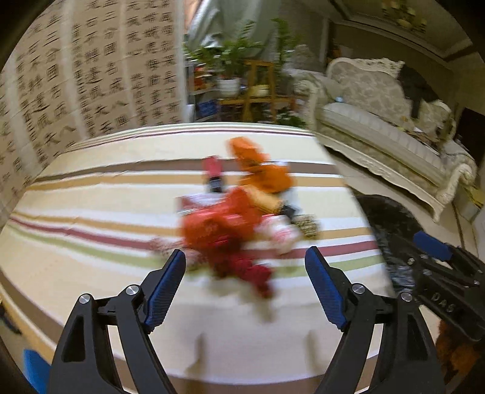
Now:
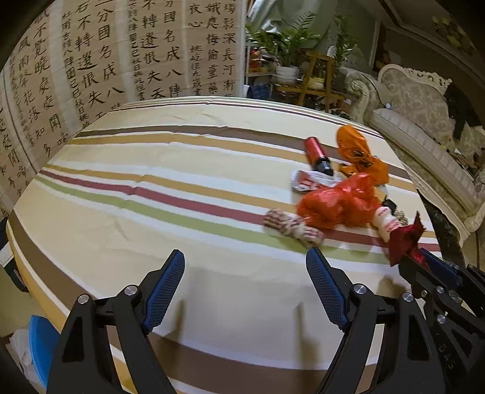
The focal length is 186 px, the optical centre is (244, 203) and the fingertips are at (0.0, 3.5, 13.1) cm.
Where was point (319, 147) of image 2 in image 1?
[216, 165]
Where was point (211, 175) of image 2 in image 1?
[119, 211]
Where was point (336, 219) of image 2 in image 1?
[210, 238]
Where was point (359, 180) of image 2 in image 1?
[230, 195]
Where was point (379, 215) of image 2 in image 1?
[266, 227]
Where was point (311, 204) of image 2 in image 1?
[186, 228]
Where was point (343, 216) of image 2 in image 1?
[222, 234]
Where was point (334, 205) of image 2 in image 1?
[200, 227]
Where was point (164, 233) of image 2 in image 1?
[87, 265]
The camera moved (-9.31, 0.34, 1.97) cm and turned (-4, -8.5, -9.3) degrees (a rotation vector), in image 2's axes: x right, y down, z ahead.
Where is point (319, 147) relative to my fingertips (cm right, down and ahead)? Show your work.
Match in image 1: (216, 165)
Lens distortion: too large to triangulate
Depth: about 22.6 cm
Right of the camera: about 10.0 cm
Down from the camera: about -7.4 cm
From the fingertips = (right, down, depth) - fingertips = (10.0, -7.4, 22.6) - (0.0, 3.5, 13.1) = (10.0, -10.9, 9.5) cm
Between the fingers? no
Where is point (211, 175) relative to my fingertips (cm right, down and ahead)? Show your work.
Match in image 1: (119, 211)
Lens distortion: too large to triangulate
Depth: about 20.7 cm
Right of the camera: about -3.8 cm
Down from the camera: about -3.2 cm
From the fingertips = (right, down, depth) - fingertips = (-3.8, -3.2, 20.7) - (0.0, 3.5, 13.1) = (-3.8, -6.7, 7.6) cm
Between the fingers? no
